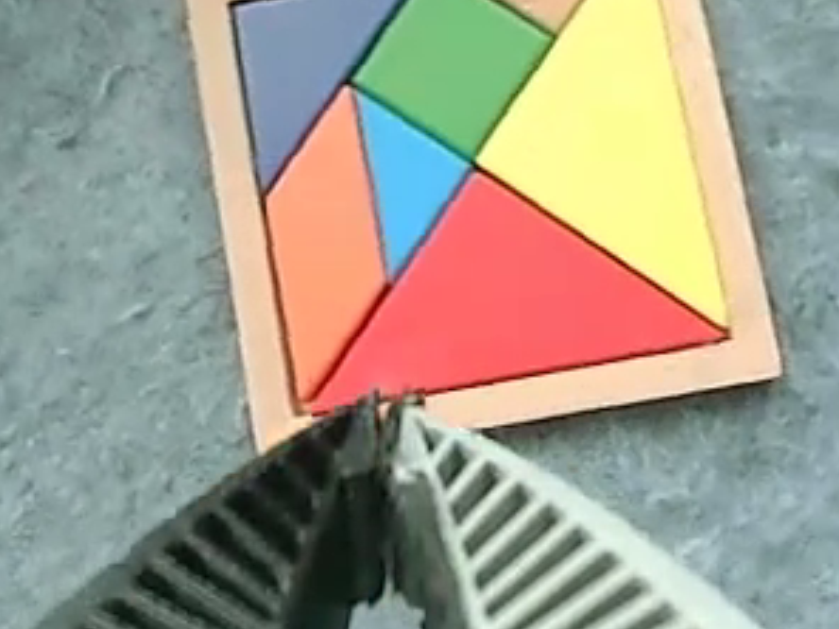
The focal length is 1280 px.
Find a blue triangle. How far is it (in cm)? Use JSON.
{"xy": [420, 174], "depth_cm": 29.8}
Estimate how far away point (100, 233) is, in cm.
31.8
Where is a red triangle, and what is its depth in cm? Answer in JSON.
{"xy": [508, 296], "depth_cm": 29.1}
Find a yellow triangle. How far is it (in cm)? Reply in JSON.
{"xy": [590, 140], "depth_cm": 29.4}
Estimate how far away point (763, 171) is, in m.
0.297
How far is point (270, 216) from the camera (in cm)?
30.4
